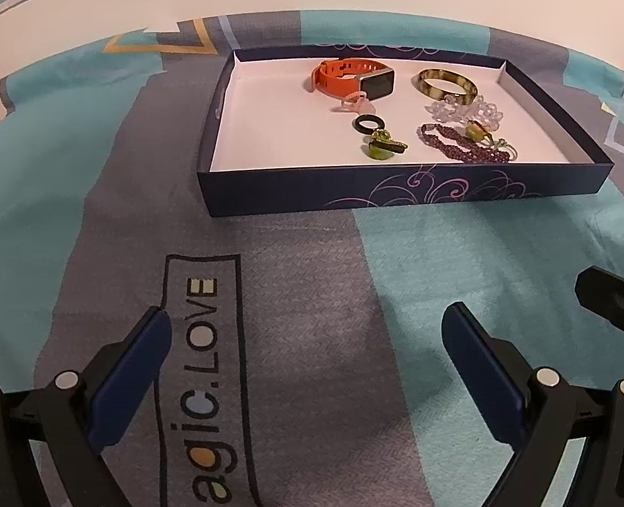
Q: dist the shallow dark blue box at (413, 186) to the spot at pixel (39, 218)?
A: About 24.2 cm.
